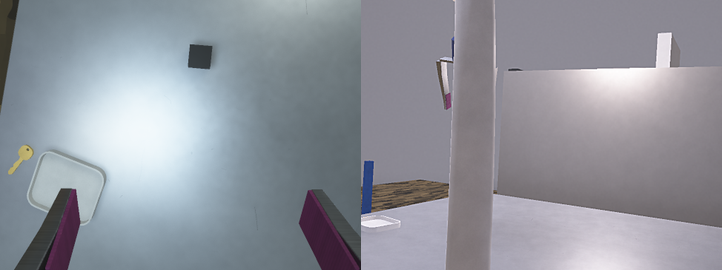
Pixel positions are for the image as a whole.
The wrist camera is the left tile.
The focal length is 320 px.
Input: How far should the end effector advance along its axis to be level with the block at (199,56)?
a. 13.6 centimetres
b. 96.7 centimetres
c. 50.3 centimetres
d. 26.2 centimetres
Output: d
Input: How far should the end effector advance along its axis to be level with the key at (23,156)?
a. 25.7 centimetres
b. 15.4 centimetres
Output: a
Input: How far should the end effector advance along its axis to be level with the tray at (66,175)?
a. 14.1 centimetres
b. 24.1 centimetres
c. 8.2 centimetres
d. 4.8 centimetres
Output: b
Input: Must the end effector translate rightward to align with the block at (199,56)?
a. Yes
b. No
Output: a
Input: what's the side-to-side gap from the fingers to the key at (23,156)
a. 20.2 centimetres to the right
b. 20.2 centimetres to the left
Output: b
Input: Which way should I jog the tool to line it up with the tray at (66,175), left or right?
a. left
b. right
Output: a
